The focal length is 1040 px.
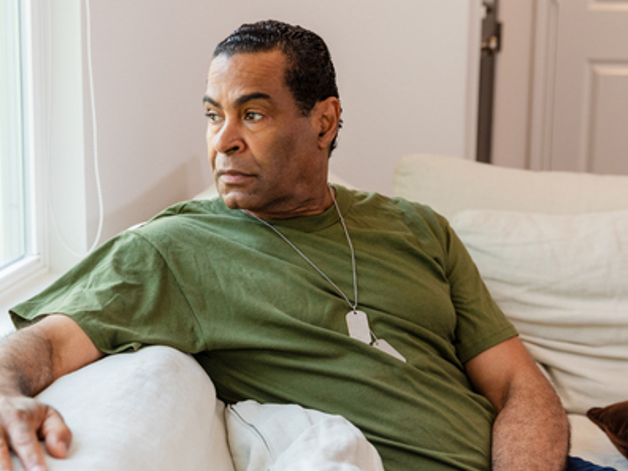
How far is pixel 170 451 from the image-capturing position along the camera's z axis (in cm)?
99

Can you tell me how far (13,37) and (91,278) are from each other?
2.27 feet

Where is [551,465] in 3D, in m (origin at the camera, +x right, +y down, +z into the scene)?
(0.31, 0.30, 1.37)

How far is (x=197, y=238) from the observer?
145cm

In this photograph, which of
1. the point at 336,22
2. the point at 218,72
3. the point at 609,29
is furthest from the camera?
the point at 609,29

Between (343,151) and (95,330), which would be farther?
(343,151)

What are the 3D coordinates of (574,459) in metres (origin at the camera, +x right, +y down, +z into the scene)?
(0.36, 0.31, 1.46)

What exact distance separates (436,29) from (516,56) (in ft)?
4.34

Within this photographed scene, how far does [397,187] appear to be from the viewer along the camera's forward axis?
2082mm

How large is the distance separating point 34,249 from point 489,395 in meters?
0.91

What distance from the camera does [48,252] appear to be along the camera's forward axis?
196cm

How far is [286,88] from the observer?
60.5 inches

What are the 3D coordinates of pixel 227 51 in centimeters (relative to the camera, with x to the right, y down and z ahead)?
(-13, -27, 154)

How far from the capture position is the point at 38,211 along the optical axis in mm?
1915

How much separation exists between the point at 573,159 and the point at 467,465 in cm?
293

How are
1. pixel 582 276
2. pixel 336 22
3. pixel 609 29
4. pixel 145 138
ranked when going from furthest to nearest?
1. pixel 609 29
2. pixel 336 22
3. pixel 145 138
4. pixel 582 276

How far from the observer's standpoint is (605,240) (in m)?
1.86

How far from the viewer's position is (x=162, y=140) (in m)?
2.31

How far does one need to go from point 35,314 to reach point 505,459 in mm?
637

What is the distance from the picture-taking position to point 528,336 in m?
1.85

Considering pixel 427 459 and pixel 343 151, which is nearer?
pixel 427 459

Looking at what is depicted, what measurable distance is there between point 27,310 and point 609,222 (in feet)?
3.51

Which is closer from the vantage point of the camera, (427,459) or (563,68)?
(427,459)
